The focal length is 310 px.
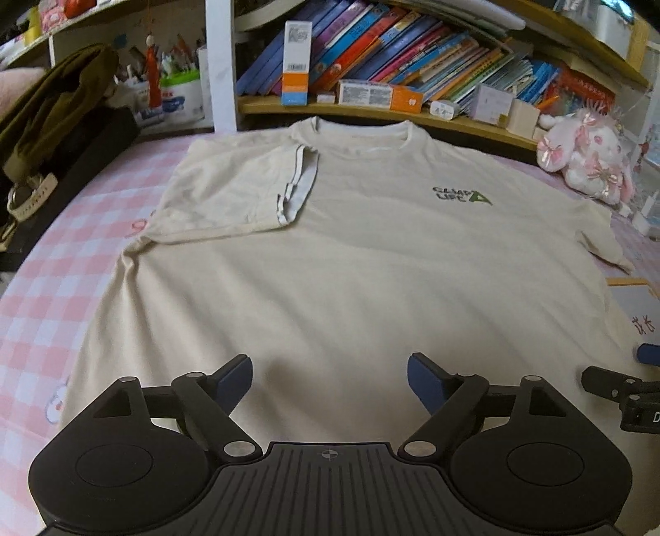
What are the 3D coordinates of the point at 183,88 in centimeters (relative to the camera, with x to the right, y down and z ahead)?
(-26.4, -35.0, 42.5)

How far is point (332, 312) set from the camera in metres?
0.206

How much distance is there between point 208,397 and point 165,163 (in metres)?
0.398

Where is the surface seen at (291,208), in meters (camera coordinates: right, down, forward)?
(-0.037, -0.070, 0.281)

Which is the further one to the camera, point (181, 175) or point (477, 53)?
point (477, 53)

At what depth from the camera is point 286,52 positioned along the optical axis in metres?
0.365

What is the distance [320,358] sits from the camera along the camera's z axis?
0.597 feet

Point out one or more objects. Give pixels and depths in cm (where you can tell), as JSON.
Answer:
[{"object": "cream T-shirt", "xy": [351, 264], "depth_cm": 23.8}, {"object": "pink checked cover", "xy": [54, 264]}, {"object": "bookshelf", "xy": [385, 113], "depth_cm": 45.0}]

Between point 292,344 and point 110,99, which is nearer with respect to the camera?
point 292,344

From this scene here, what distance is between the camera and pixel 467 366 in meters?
0.182

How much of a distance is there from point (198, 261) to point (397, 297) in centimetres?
15.7

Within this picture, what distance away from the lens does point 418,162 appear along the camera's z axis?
388 millimetres

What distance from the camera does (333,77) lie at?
45.4 cm

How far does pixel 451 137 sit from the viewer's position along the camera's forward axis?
484 mm

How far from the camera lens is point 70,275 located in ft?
0.701

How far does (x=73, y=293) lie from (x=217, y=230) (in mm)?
149

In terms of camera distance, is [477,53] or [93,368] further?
[477,53]

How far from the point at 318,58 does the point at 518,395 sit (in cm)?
55.7
